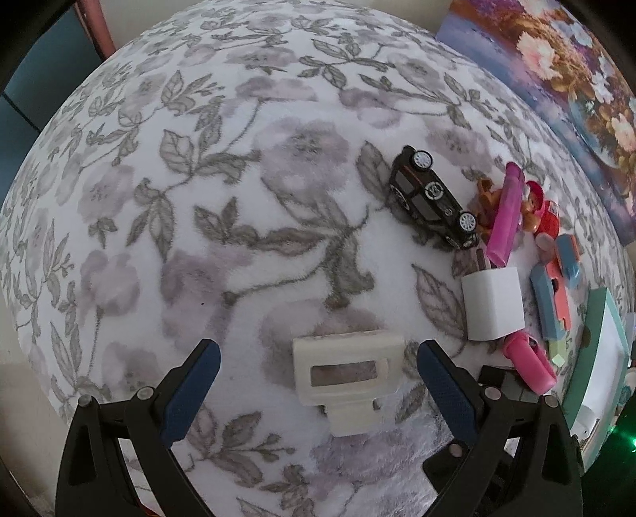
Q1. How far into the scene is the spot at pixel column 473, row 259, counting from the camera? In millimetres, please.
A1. 145

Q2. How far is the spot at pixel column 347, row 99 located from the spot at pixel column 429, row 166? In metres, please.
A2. 0.098

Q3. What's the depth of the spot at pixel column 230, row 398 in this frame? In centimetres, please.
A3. 12.0

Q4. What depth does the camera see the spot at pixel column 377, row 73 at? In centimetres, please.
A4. 17.2

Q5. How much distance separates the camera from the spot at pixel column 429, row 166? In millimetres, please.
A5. 119

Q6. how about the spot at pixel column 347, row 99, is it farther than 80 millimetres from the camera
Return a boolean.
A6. true

